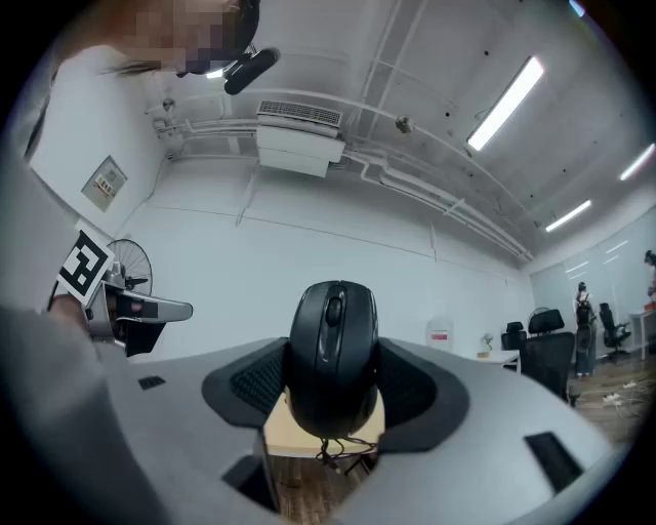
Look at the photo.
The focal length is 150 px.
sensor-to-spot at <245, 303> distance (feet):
4.3
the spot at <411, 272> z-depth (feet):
5.8
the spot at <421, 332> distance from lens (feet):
5.0
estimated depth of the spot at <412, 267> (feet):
5.9
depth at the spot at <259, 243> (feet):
5.1
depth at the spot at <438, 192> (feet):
5.4
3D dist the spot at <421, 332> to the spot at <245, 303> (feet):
6.1
